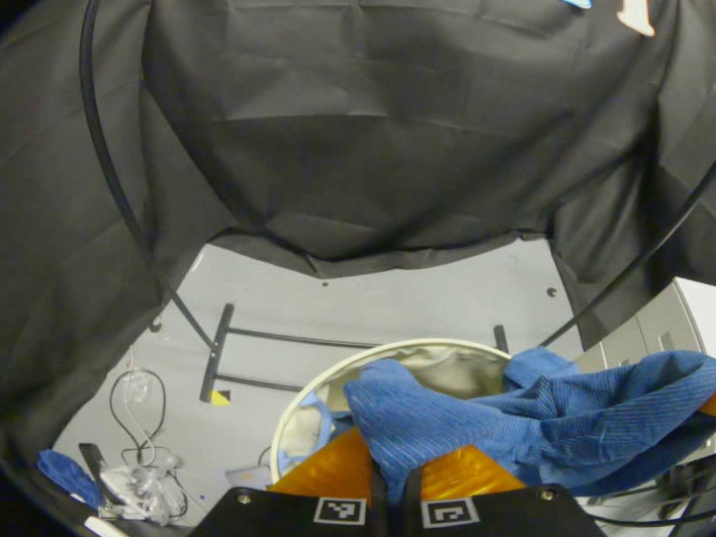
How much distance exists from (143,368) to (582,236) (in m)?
1.743

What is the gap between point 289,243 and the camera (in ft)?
3.566

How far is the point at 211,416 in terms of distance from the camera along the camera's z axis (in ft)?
2.500

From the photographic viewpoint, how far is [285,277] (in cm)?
106.1

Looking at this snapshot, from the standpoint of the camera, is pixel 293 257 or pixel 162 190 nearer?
pixel 162 190

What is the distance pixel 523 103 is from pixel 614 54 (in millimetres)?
404

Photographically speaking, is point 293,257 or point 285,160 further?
point 293,257

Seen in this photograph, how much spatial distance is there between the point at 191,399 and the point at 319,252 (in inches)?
27.27

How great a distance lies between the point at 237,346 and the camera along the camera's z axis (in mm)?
903

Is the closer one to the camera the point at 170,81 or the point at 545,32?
the point at 545,32

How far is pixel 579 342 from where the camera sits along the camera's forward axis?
3.116 ft

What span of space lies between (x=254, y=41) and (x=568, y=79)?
2.917 ft

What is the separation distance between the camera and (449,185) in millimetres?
967

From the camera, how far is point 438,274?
110.4cm

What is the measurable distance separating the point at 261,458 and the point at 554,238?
56.28 inches

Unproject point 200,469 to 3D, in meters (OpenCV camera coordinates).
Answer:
(-0.457, 0.631, 0.646)

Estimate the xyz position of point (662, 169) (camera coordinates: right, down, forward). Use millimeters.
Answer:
(1099, -403, 721)

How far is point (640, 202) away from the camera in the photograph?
0.868 metres

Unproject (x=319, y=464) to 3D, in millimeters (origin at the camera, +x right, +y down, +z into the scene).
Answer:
(-17, 81, 97)

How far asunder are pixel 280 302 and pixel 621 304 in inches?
48.19

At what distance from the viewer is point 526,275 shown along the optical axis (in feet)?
3.693
